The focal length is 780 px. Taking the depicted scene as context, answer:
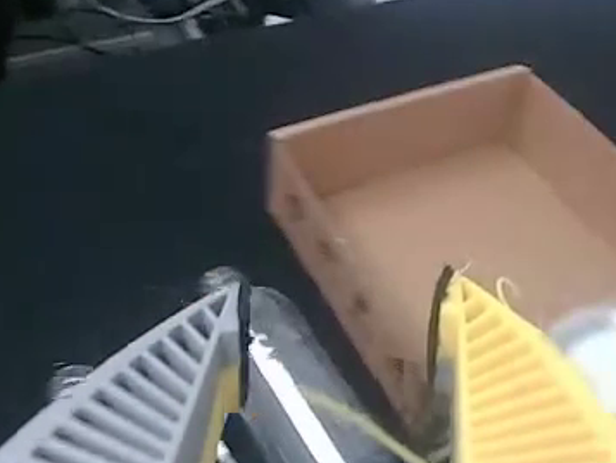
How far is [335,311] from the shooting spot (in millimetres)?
417

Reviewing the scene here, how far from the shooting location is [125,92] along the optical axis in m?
0.524

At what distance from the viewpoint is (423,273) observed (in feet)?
1.466

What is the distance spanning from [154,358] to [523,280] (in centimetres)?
36.8

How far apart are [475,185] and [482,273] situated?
6.8cm

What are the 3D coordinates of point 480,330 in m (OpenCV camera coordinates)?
(0.025, 0.014, 0.114)

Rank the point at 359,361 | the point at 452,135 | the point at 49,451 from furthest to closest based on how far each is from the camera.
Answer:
the point at 452,135, the point at 359,361, the point at 49,451

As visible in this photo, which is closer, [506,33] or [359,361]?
[359,361]

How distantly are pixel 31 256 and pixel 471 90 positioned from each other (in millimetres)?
270

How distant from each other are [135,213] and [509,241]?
0.220 metres

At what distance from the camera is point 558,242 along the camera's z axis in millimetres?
461

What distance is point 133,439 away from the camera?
0.093 meters

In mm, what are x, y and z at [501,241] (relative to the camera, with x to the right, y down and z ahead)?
(114, 6, 465)

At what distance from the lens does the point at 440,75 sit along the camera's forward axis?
550 millimetres

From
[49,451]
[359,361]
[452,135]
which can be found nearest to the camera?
[49,451]

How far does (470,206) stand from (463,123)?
53 mm

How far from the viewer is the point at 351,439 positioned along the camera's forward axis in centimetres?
35.3

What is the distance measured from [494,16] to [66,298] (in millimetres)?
385

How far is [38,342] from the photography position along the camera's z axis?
397mm

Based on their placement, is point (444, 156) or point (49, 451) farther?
point (444, 156)

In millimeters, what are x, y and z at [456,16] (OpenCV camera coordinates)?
(116, -168, 599)

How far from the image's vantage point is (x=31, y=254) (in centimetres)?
43.1

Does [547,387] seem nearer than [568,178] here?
Yes
